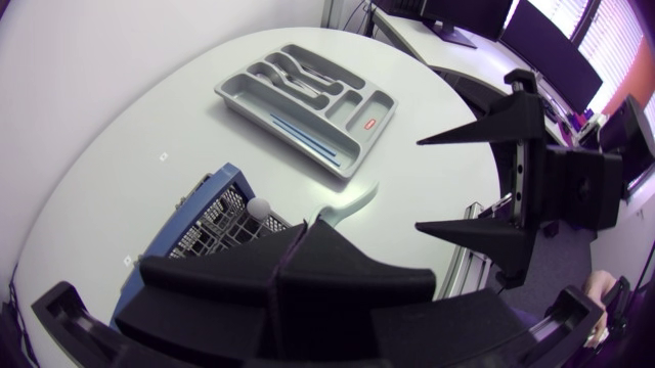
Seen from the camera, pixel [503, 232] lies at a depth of 0.103 m.
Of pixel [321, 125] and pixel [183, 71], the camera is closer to pixel [321, 125].
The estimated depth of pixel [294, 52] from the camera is 0.616 m.
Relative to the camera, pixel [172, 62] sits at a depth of 0.568 m.
